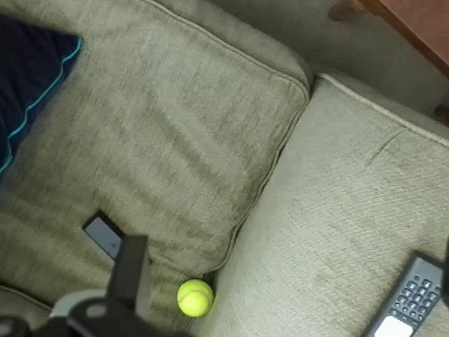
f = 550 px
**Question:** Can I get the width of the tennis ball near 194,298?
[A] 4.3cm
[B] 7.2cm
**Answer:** [A]

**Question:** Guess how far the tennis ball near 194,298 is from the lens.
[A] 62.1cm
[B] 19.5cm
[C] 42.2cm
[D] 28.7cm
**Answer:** [A]

